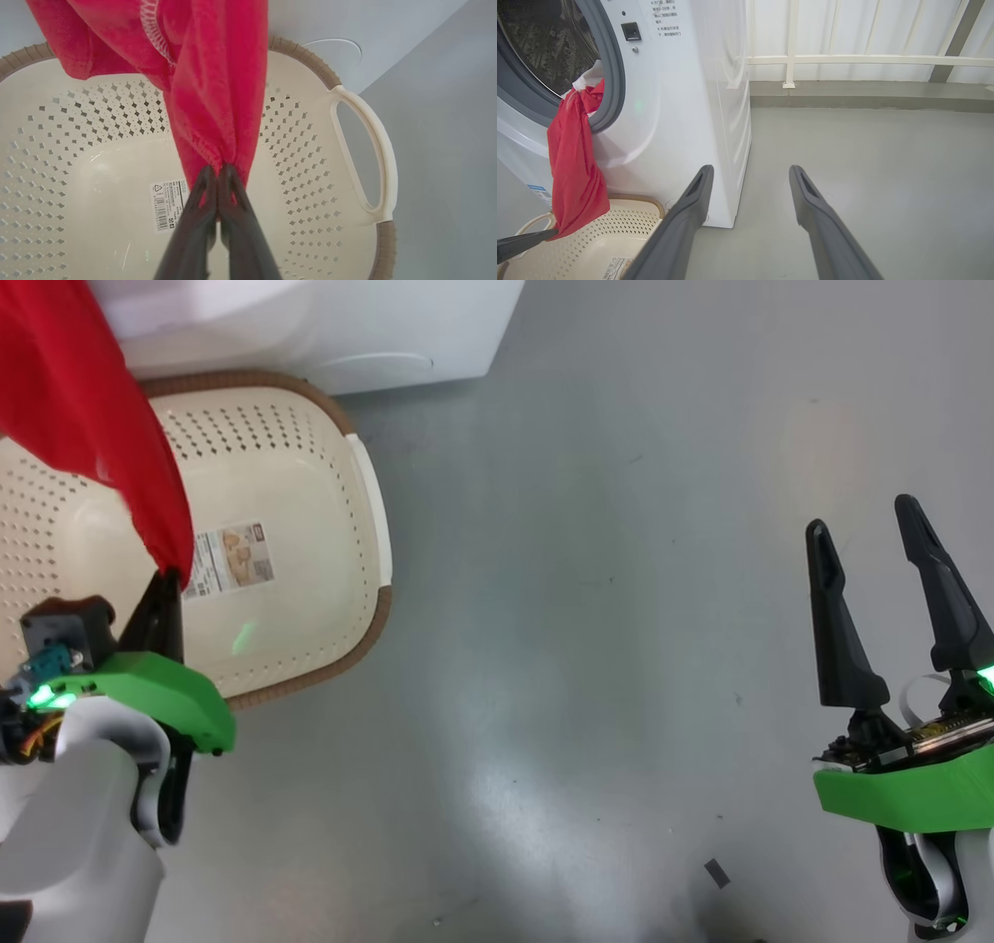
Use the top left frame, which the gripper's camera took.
the basket @ [305, 154] observed depth (meters):
0.26
point [0, 95] camera distance (meters):
0.15
point [424, 252] minus point [158, 105] depth (meters):
0.06
